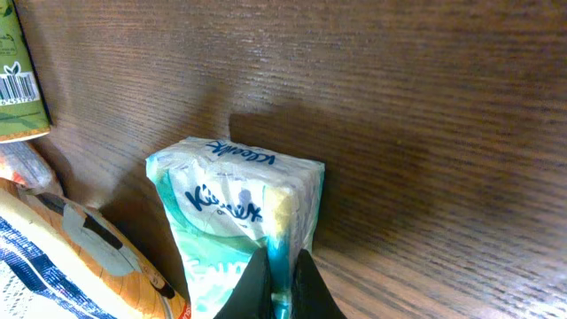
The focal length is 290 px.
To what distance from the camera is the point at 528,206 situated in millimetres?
62

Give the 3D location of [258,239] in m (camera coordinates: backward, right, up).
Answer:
(-0.082, -0.006, -0.023)

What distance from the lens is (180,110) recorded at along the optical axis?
4.75 inches

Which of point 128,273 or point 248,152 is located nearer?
point 248,152

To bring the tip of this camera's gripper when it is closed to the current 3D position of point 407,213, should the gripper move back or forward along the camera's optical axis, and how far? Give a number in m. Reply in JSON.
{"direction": "back", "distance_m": 0.017}

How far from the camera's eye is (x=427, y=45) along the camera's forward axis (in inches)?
2.46

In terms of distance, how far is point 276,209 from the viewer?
7.4 cm

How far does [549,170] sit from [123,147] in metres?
0.178

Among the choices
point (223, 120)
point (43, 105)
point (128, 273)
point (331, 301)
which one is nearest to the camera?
point (331, 301)

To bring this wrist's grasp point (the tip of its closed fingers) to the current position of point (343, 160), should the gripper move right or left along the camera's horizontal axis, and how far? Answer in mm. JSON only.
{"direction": "right", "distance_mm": 18}

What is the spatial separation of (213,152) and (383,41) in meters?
0.058

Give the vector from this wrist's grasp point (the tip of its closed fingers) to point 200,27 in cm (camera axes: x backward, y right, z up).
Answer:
(-0.4, -2.8, 8.0)

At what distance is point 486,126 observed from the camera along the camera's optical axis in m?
0.061

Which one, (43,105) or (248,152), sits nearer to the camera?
(248,152)

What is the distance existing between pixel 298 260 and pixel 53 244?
0.103 metres

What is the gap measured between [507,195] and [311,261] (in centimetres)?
5.0

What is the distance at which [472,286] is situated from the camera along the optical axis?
7.4 cm

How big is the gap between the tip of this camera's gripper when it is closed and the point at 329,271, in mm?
20

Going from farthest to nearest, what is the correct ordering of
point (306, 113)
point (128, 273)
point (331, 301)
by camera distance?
point (128, 273), point (306, 113), point (331, 301)

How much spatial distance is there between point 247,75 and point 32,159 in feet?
0.829

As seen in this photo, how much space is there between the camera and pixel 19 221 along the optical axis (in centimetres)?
10.9

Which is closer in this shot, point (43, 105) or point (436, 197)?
point (436, 197)

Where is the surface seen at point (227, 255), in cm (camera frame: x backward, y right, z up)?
(-8.8, -1.7, -3.0)

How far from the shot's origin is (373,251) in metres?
0.088

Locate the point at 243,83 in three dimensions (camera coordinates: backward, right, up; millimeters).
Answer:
(-96, -13, 25)

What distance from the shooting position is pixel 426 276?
3.19 inches

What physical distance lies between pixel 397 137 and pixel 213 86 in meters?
0.067
